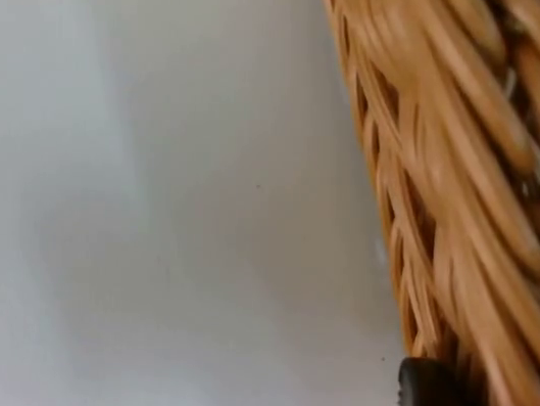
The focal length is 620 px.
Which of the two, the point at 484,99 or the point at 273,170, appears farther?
the point at 273,170

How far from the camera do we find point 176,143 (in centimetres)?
12.7

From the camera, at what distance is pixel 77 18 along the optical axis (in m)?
0.120

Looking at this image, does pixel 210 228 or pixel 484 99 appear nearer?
pixel 484 99

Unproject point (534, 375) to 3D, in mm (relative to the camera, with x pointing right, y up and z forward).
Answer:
(32, -21, 76)

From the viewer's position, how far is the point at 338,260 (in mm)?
140

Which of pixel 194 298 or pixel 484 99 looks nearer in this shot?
pixel 484 99

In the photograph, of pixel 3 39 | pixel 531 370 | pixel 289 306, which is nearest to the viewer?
pixel 531 370

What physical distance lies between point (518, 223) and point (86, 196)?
80mm

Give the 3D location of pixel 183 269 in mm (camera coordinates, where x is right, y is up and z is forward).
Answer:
(-18, -14, 129)

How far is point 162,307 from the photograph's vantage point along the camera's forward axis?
0.419ft

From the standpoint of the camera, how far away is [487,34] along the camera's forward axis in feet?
0.264

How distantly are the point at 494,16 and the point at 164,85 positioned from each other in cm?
6.6

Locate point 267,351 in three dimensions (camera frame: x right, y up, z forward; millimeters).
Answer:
(0, -32, 135)

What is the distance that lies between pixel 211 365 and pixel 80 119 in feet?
0.187

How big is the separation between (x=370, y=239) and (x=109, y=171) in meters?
0.059

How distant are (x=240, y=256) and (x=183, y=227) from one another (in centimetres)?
1.4

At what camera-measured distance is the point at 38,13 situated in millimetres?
118

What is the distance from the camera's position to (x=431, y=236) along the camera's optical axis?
0.097 m

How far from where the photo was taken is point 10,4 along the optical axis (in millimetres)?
116

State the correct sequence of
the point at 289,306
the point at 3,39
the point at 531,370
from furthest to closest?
the point at 289,306, the point at 3,39, the point at 531,370

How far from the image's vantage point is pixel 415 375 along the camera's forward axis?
10.2 cm
